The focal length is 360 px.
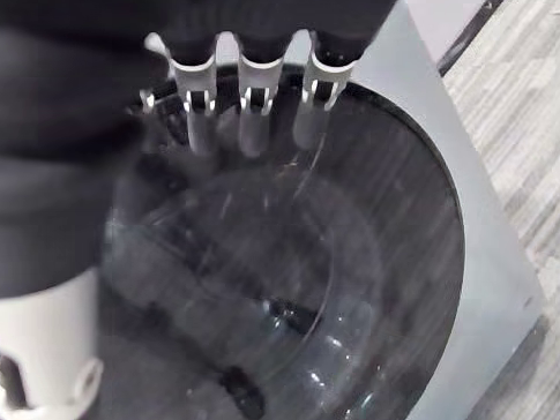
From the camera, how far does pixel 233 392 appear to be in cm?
25.2

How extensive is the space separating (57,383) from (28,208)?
4.5 cm

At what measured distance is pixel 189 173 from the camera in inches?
8.29

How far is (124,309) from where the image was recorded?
0.688 feet

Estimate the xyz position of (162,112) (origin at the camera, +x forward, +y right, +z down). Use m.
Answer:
(0.181, -0.060, -0.049)

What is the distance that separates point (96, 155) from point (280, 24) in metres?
0.05

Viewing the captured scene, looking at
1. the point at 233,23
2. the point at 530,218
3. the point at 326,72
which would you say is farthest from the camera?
the point at 530,218

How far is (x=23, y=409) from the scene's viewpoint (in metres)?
0.07

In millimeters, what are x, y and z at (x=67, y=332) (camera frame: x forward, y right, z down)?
(73, -45, 26)

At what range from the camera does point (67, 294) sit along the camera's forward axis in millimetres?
70

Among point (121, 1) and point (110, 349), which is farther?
point (110, 349)

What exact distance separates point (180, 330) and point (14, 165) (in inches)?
7.74

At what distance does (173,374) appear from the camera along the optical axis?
0.23 meters

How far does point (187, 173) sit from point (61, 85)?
16.2 centimetres

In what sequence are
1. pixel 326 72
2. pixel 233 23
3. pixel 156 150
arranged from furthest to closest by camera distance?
pixel 156 150 > pixel 326 72 > pixel 233 23

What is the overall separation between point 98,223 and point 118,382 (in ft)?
0.62

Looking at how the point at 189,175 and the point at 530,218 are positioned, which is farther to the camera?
the point at 530,218

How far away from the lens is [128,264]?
0.679 feet

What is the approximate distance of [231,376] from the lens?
9.82 inches

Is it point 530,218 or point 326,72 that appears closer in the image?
point 326,72

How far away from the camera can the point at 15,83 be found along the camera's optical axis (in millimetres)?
46

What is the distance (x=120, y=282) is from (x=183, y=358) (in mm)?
67

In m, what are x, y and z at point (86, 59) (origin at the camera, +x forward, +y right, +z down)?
(0.051, -0.028, -0.021)
